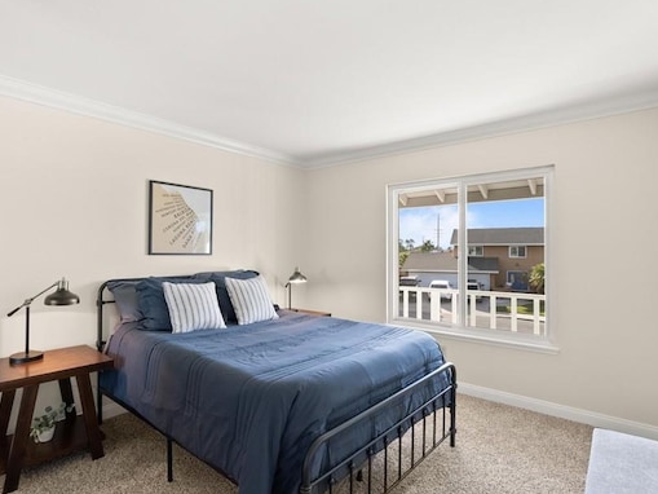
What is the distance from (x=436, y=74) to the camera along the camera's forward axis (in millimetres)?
2598

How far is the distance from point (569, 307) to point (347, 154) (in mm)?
2633

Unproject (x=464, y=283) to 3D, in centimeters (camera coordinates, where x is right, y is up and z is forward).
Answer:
(130, -36, 391)

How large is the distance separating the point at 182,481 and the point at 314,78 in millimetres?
2615

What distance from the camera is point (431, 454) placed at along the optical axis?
260 centimetres

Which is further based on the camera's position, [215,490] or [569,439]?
[569,439]

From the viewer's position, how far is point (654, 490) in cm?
146

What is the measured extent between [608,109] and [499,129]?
29.8 inches

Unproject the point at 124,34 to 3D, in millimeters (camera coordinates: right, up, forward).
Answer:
(-1096, 1139, 2013)

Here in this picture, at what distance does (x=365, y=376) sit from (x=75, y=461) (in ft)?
6.32

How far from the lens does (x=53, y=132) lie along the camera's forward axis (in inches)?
107

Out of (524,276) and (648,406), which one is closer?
(648,406)

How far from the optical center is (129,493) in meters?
2.06

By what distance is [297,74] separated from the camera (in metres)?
2.53

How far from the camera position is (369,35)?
212 centimetres

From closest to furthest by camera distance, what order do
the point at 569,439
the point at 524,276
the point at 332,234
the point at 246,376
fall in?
1. the point at 246,376
2. the point at 569,439
3. the point at 524,276
4. the point at 332,234

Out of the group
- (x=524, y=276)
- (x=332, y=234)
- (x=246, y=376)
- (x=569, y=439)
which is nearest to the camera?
(x=246, y=376)

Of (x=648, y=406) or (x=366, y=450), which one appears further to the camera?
(x=648, y=406)

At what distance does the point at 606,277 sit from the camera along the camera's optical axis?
3138 mm

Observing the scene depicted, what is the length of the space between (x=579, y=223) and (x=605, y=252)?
28 centimetres

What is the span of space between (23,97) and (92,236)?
1.05 metres

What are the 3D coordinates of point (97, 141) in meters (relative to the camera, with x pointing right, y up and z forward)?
(-1.84, 0.84, 2.97)

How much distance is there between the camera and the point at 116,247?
308 centimetres
